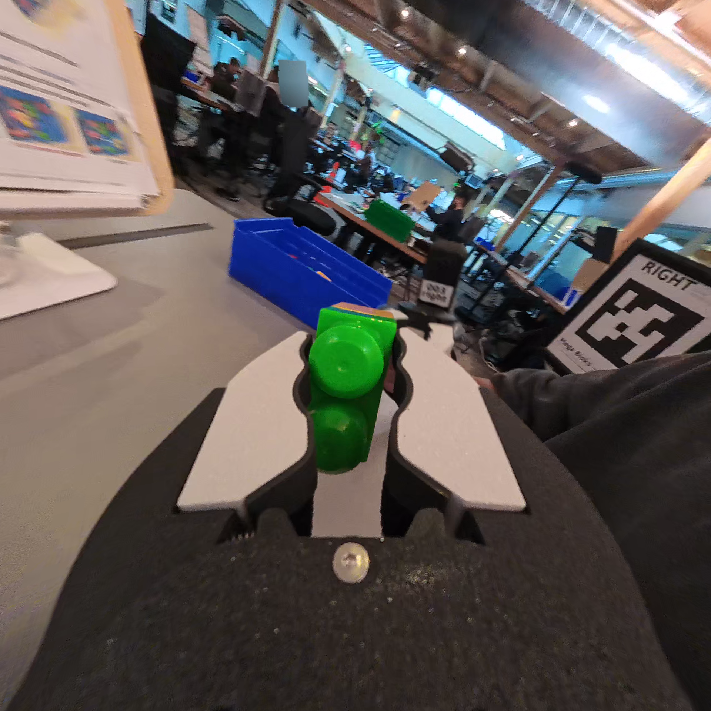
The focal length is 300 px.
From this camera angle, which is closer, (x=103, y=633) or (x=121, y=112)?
(x=103, y=633)

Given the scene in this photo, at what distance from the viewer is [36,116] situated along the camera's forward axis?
251 mm

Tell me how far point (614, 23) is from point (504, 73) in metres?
2.672

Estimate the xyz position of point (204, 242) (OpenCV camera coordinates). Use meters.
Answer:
(-0.315, -0.236, 0.623)

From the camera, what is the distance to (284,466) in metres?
0.069

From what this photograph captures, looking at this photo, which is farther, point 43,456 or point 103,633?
point 43,456

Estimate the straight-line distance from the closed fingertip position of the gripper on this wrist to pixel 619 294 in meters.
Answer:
0.769

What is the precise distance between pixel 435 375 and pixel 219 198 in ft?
11.998

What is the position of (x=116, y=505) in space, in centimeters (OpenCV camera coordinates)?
(-4.9, 3.1, 6.1)

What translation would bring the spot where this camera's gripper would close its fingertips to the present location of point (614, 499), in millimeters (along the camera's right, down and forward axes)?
(281, 165, 179)

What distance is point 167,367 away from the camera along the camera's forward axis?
343 mm

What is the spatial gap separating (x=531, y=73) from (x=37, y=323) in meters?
4.689

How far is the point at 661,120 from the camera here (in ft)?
9.987

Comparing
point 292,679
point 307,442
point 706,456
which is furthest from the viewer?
point 706,456

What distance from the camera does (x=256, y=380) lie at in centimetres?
9.6

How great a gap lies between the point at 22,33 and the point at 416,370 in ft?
1.364

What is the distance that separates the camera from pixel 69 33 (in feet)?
0.889

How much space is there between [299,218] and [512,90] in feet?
17.217

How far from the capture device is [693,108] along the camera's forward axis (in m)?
2.632

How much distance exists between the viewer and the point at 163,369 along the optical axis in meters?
0.339

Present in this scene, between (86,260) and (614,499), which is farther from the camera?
(86,260)

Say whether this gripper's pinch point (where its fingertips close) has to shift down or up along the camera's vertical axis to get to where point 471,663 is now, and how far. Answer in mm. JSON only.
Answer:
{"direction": "down", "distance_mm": 50}

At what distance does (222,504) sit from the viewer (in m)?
0.061

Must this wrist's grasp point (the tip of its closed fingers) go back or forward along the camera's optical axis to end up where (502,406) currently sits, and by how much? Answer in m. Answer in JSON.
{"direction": "back", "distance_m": 0.058}

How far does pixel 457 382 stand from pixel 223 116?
167.76 inches

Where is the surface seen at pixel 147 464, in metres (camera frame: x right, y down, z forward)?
(-0.048, 0.025, 0.069)

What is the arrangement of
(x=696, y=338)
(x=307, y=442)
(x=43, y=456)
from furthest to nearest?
(x=696, y=338) → (x=43, y=456) → (x=307, y=442)
